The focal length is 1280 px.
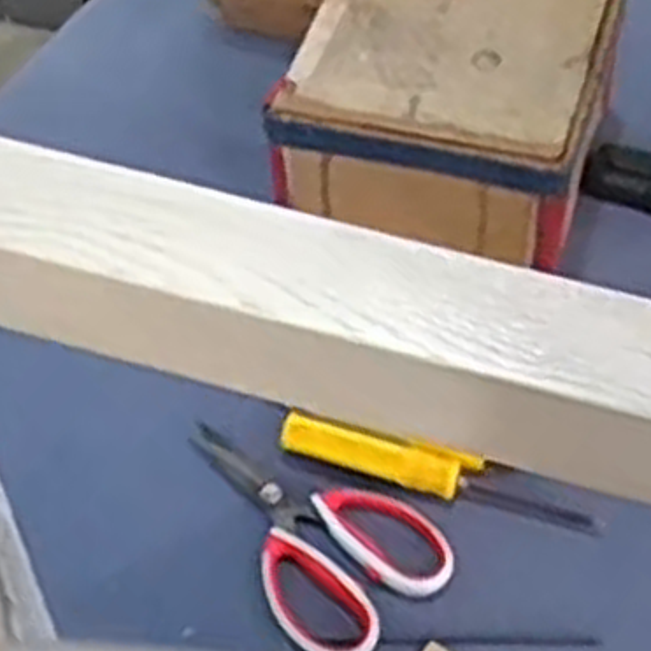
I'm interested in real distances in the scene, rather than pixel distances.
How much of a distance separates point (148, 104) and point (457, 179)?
366mm

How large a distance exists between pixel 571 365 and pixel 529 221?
0.57 metres

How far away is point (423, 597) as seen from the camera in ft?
2.58

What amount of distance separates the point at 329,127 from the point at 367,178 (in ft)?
0.15

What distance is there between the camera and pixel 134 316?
346mm

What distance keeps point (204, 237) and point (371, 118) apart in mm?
551

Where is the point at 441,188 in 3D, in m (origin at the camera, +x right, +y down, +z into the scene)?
(0.079, -0.094, 0.879)

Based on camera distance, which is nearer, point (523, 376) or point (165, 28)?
point (523, 376)

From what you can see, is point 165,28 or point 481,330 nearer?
point 481,330

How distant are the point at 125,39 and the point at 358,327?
924mm

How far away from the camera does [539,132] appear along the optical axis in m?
0.87

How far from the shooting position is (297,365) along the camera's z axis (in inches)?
13.33

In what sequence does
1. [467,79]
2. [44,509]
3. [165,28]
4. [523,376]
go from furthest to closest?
[165,28]
[467,79]
[44,509]
[523,376]

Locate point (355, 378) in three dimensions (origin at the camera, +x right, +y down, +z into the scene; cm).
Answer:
(0.7, 1.3, 33.3)

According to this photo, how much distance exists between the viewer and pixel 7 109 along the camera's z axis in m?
1.24

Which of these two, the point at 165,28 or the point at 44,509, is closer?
the point at 44,509

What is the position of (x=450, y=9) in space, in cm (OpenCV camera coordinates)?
(9.3, -23.4, 93.7)

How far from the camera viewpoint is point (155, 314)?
0.34 meters

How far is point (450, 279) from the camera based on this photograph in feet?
1.10

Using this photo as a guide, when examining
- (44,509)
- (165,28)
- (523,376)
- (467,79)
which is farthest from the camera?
(165,28)

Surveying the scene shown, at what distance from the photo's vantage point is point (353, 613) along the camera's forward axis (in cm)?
77.9

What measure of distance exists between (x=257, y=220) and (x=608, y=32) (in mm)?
682

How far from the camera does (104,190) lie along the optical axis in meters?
0.36
